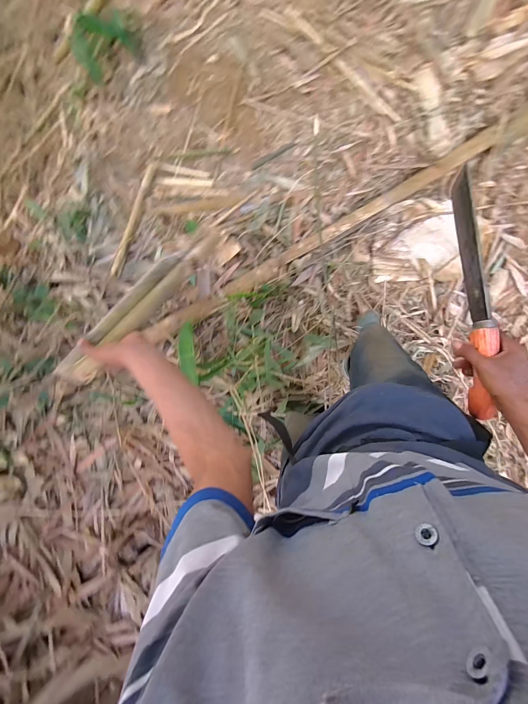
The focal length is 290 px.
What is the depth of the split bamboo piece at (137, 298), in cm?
54.2
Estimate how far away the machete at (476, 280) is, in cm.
45.9
